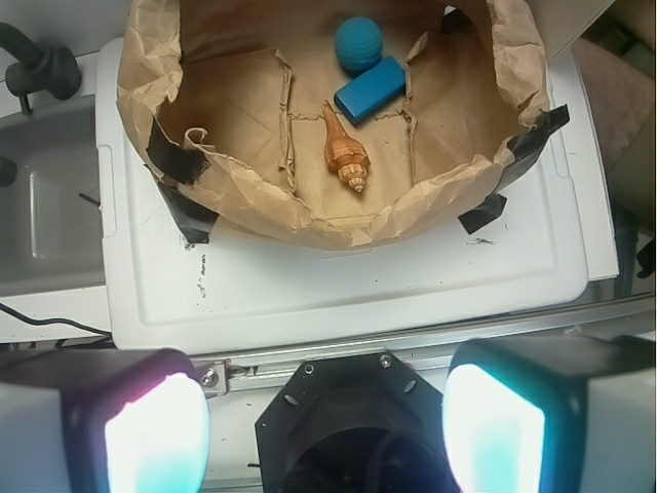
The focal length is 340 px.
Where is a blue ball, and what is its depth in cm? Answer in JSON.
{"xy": [358, 43], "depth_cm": 26.7}
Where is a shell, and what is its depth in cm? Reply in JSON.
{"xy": [344, 153], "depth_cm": 26.4}
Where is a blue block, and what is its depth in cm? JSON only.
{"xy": [371, 88], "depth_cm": 27.7}
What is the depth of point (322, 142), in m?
0.290
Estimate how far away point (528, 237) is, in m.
0.283
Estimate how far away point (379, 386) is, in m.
0.256
